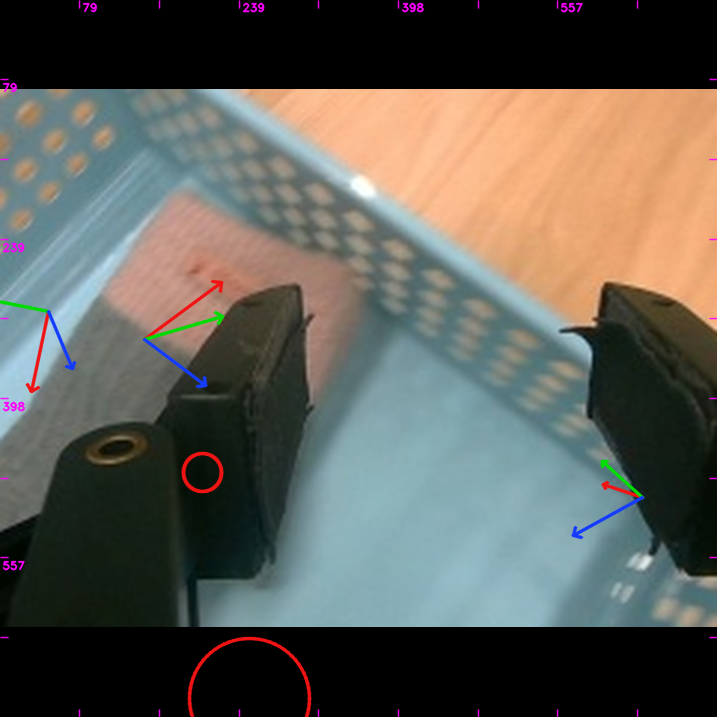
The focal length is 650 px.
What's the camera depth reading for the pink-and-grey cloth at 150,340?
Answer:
8.8 inches
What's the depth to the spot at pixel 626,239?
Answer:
10.2 inches
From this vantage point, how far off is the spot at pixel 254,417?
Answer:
3.2 inches
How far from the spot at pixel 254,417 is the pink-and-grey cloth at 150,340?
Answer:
6.1 inches
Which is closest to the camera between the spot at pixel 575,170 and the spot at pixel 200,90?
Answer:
The spot at pixel 200,90
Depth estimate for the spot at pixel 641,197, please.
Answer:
10.4 inches
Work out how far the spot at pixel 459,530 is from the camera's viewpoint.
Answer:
9.3 inches
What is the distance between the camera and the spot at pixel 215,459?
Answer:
3.1 inches
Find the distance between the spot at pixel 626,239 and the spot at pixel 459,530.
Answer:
5.4 inches
